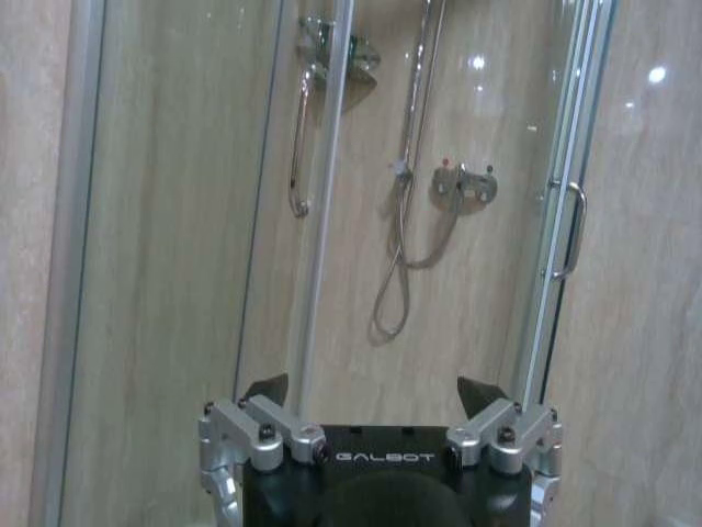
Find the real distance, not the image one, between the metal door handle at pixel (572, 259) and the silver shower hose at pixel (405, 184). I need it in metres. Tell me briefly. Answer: approx 0.656m
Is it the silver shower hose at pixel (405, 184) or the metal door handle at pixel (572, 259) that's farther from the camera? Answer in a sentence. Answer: The silver shower hose, it's more distant.
